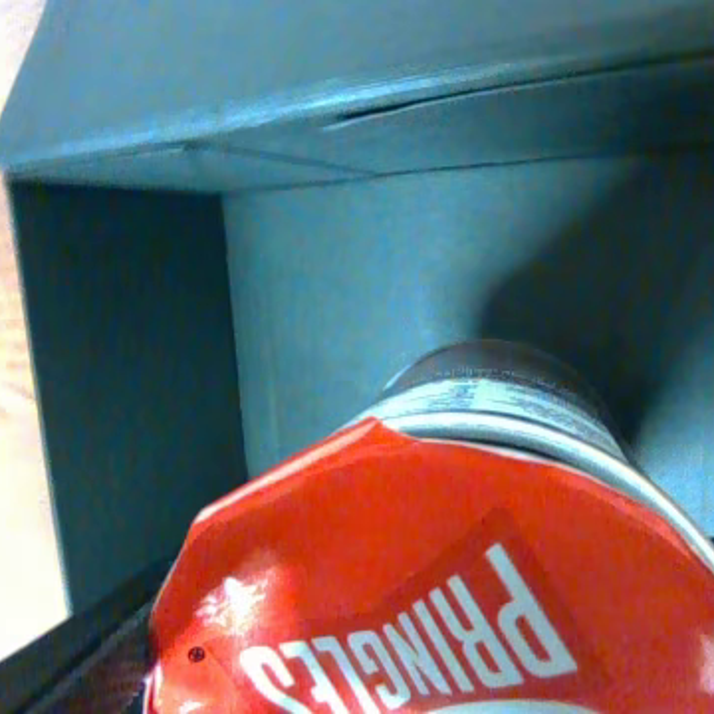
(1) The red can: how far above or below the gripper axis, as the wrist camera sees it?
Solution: up: 0.022 m
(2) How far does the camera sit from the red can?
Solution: approximately 0.068 m
